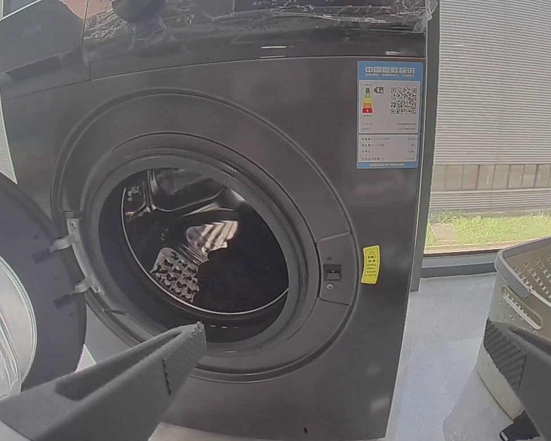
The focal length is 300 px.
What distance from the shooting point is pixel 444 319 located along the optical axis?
2.715ft

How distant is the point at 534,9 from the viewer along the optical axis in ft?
1.857

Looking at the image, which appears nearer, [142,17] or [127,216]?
[142,17]

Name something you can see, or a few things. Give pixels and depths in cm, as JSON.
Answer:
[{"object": "drum", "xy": [229, 266], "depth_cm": 57.5}]

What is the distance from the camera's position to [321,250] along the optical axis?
1.187ft

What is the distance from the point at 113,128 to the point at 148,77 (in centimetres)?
8.4

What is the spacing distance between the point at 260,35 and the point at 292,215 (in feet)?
0.647

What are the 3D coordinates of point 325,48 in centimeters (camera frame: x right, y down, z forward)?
(4.3, -16.3, 25.1)

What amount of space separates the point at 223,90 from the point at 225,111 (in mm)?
22

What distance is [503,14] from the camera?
60.6cm

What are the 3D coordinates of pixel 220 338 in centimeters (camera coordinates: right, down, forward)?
(-9.4, 19.3, 48.4)

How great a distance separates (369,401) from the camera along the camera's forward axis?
478 millimetres

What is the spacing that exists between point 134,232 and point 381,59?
1.569 feet

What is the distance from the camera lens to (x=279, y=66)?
0.878 ft

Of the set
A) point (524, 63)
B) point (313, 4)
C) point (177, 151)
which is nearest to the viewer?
point (313, 4)

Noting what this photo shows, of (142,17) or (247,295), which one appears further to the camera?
(247,295)

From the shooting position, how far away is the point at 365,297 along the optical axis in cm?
37.2

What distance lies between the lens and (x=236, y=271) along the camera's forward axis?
57.2 centimetres
